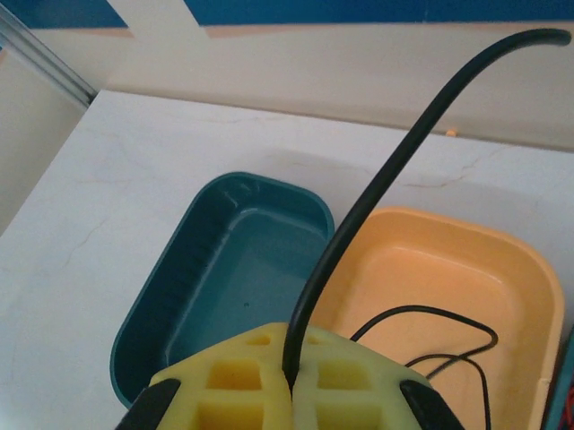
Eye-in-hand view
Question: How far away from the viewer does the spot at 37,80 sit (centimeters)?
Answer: 62.8 cm.

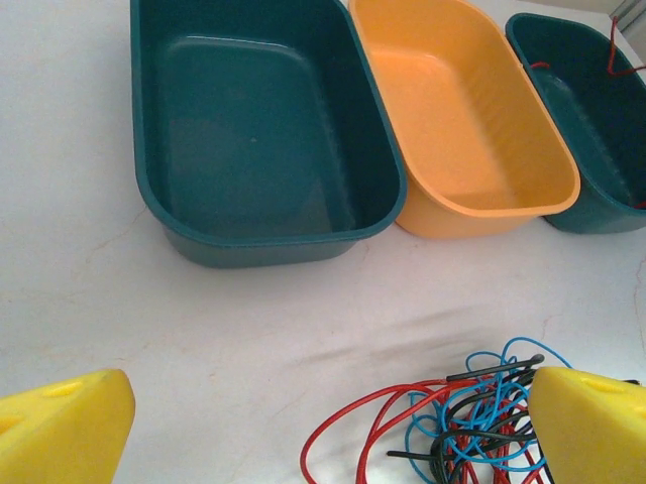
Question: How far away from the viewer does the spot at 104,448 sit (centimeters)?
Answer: 8.4 cm.

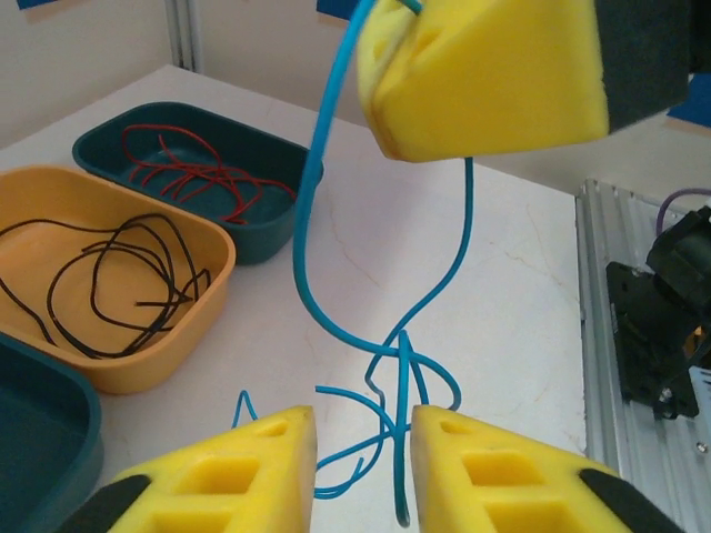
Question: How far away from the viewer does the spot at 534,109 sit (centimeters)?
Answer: 7.5 cm.

